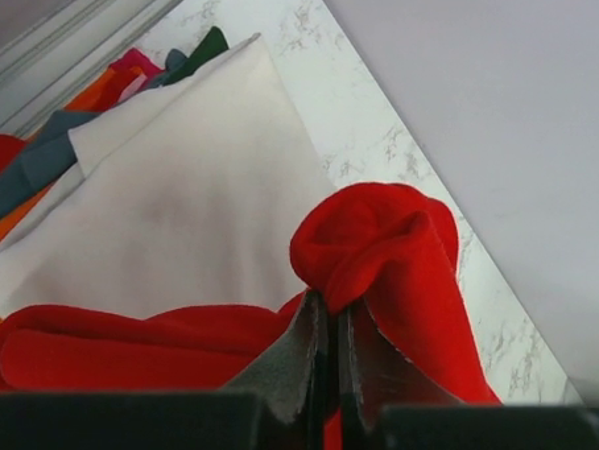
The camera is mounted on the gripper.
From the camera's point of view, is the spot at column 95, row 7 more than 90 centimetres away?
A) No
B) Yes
A

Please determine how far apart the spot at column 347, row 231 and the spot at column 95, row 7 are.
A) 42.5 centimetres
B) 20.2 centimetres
A

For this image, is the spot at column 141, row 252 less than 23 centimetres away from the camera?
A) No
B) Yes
A

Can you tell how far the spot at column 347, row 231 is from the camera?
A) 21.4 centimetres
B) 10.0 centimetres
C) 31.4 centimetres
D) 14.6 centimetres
D

